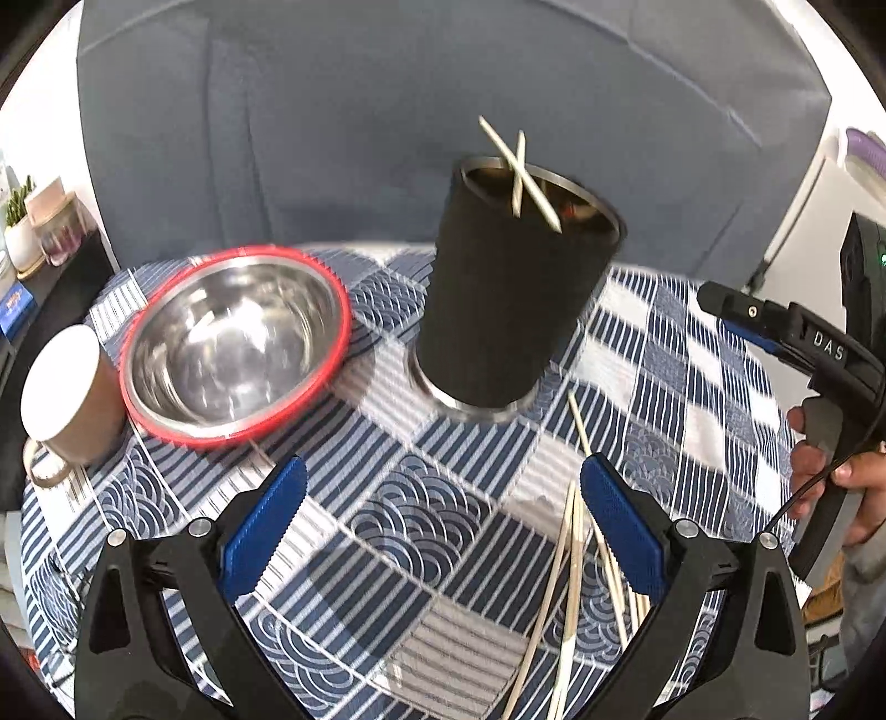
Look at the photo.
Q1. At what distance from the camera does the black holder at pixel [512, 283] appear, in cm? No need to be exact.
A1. 17 cm

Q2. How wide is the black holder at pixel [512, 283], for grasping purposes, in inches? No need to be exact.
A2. 4 in

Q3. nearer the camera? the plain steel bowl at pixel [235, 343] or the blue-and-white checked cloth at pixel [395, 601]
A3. The blue-and-white checked cloth

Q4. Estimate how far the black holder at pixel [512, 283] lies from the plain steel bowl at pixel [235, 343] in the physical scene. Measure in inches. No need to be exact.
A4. 8 in

